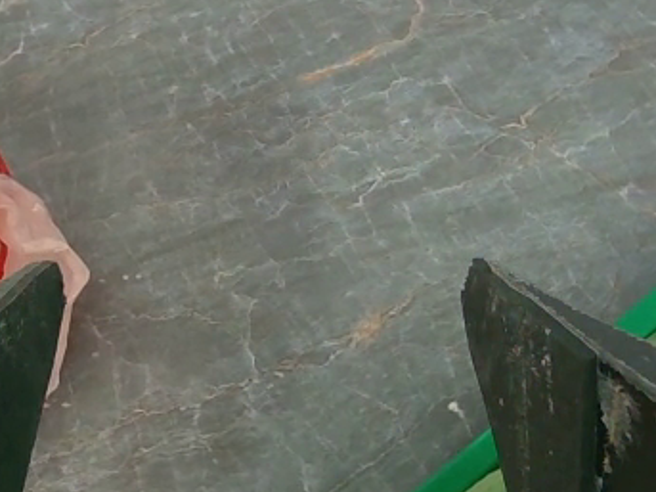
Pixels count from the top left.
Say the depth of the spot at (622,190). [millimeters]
411mm

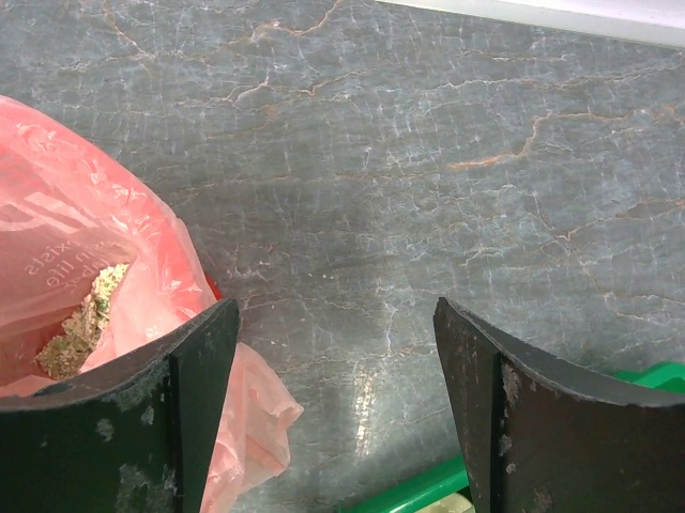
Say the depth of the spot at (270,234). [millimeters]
396mm

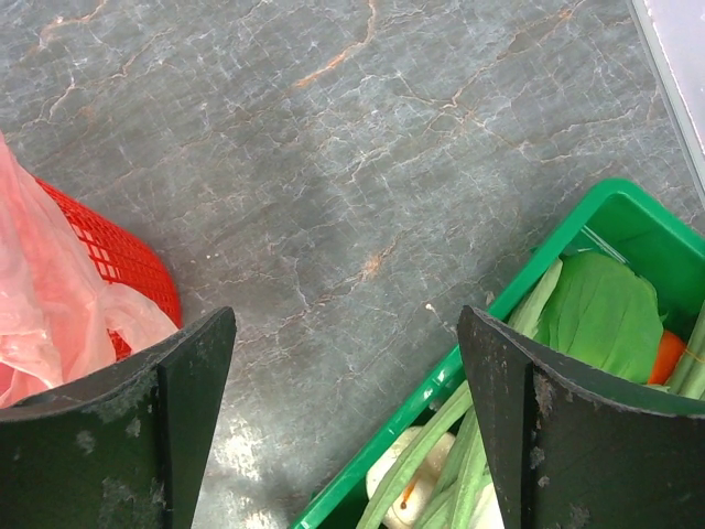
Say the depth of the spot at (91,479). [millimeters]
68mm

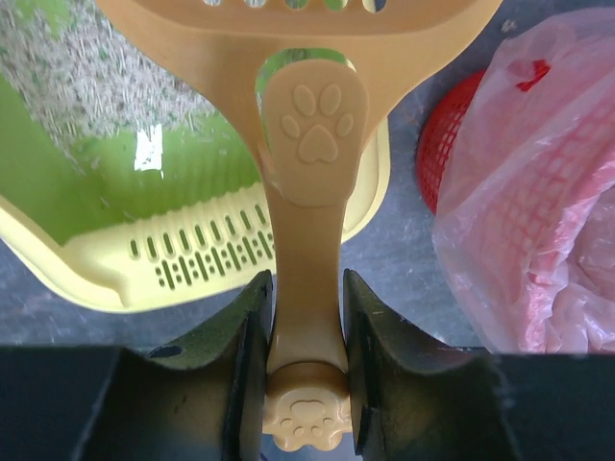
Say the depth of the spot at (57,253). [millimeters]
249mm

